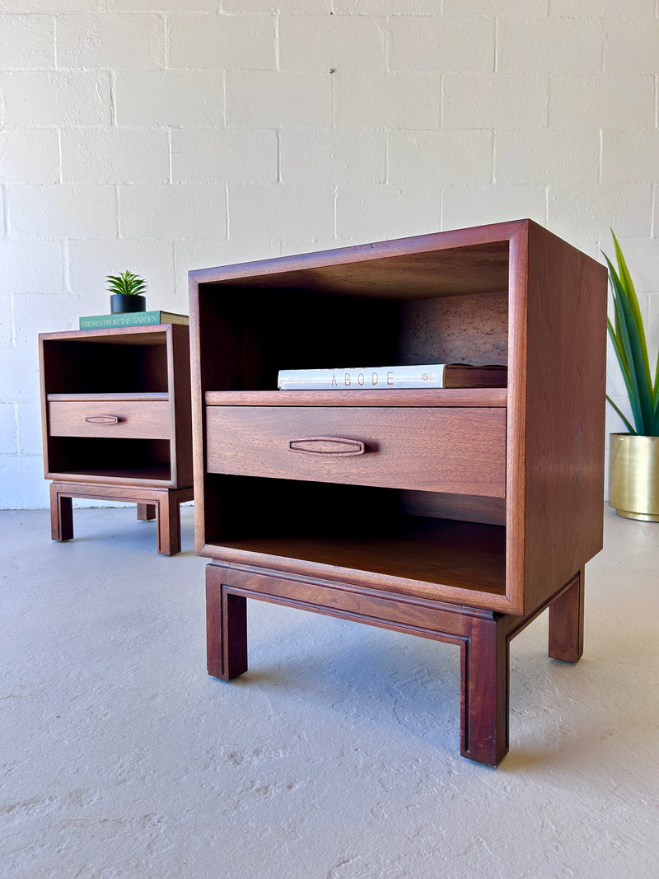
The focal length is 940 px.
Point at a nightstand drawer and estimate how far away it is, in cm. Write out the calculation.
Pixel: (364, 446)
Endpoints: (208, 437), (503, 454)
Apparent size = sqrt((503 - 208)^2 + (454 - 437)^2) = 295 px
True size: about 38.6 cm
Distance = focal length * true size / apparent size = 940 * 38.6 / 295 = 123.0 cm
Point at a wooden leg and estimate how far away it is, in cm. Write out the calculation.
Pixel: (485, 691)
Endpoints: (485, 763), (487, 619)
Apparent size = sqrt((487 - 485)^2 + (763 - 619)^2) = 144 px
True size: about 17.7 cm
Distance = focal length * true size / apparent size = 940 * 17.7 / 144 = 115.5 cm
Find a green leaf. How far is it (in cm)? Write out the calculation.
Pixel: (633, 306)
Endpoints: (613, 231), (651, 385)
Apparent size = sqrt((651 - 613)^2 + (385 - 231)^2) = 159 px
True size: about 43.0 cm
Distance = focal length * true size / apparent size = 940 * 43.0 / 159 = 254.2 cm
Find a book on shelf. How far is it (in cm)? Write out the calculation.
Pixel: (393, 377)
Endpoints: (277, 381), (507, 374)
Apparent size = sqrt((507 - 277)^2 + (381 - 374)^2) = 230 px
True size: about 30.1 cm
Distance = focal length * true size / apparent size = 940 * 30.1 / 230 = 123.0 cm
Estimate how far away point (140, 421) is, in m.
2.221
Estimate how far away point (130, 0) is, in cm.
270.1
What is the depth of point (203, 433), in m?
1.376
